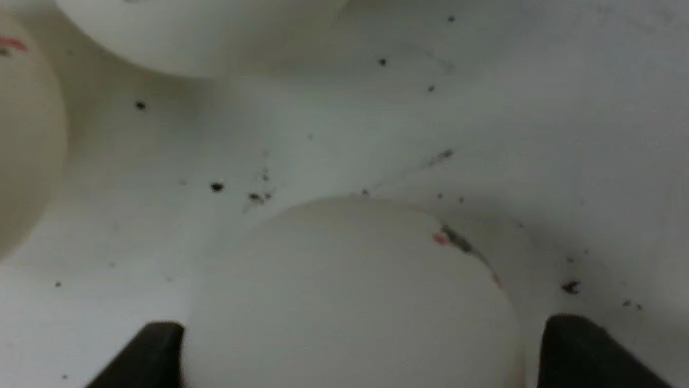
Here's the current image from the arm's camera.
Give an estimate of the distance between the point at (431, 77) and the point at (40, 131). Report lengths in mm. Looks like 55 mm.
the depth at the point at (40, 131), in mm? 108 mm from the camera.
Which lies at the greater depth: the point at (269, 341) or the point at (60, 290)? The point at (60, 290).
Which of the point at (326, 298) and the point at (238, 212) is the camera farther from? The point at (238, 212) is deeper.
Tell me how far into the scene the point at (431, 77) sits, measured from the camera. Report lengths in mm. Looks like 131 mm.
I'd like the distance from the camera to the point at (475, 131). Report lengths in mm. Approximately 132 mm.
